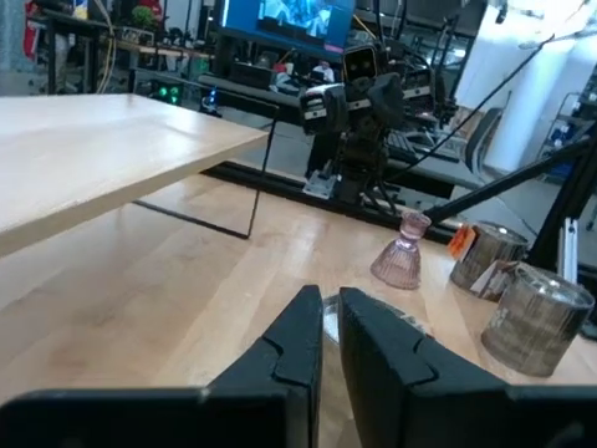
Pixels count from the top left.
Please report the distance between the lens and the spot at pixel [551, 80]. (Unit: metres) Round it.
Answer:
4.2 m
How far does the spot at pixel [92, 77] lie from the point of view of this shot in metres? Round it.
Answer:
3.7 m
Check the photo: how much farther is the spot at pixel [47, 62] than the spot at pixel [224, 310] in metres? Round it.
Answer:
3.1 m
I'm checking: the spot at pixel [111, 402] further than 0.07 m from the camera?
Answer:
no
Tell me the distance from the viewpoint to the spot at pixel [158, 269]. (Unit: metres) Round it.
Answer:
0.4 m
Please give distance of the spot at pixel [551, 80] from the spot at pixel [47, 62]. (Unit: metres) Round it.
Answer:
4.9 m
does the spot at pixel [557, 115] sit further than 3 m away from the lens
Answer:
yes
